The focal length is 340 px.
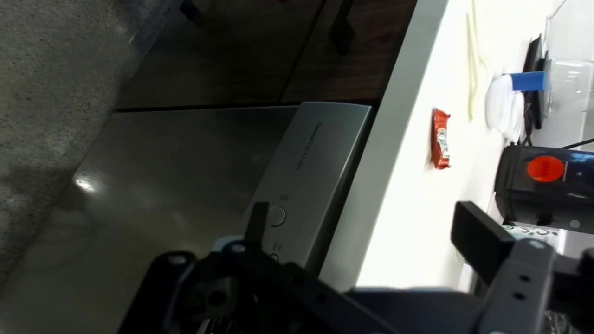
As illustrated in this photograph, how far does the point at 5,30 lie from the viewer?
73.8 centimetres

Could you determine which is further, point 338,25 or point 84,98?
point 84,98

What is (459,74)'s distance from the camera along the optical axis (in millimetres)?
415

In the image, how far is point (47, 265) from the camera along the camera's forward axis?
704mm

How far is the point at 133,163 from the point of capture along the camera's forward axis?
25.91 inches

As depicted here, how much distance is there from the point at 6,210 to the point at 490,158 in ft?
3.305

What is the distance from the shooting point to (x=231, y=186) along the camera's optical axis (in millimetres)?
440

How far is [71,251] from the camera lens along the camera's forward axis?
0.664m

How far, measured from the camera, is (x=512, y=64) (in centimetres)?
62.1

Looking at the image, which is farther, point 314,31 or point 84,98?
point 84,98

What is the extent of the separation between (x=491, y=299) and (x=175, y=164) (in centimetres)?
53.5

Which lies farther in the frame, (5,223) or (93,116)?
(93,116)

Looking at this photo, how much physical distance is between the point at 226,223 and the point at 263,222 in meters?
0.292

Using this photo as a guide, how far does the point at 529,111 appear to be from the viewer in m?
0.750

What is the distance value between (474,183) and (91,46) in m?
0.924

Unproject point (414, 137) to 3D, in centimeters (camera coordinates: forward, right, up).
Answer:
(33.7, 11.4, 3.1)

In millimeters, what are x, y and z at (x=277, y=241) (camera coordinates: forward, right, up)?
(326, -21, -70)

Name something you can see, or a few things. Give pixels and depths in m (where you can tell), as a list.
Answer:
- smaller button [273, 257]
- round button [277, 216]: 0.339 m
